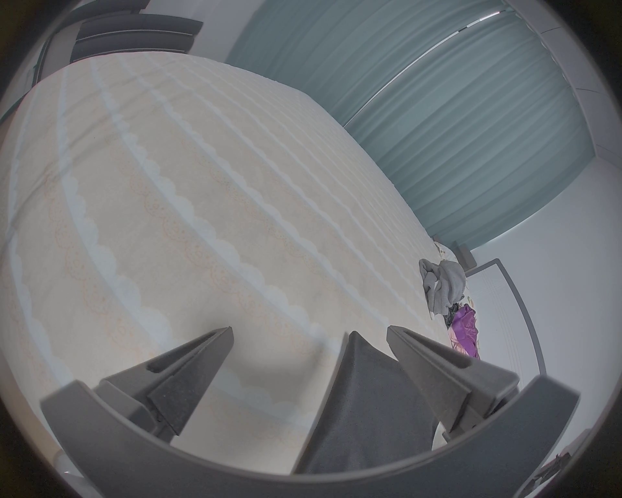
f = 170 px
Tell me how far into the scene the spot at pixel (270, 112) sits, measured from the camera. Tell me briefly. Somewhere near 328 millimeters.
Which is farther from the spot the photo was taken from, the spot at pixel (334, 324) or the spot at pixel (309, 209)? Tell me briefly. The spot at pixel (309, 209) is further away.
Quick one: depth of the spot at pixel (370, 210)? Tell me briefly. That's 404 millimeters.
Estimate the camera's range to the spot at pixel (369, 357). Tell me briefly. About 161 millimeters from the camera.
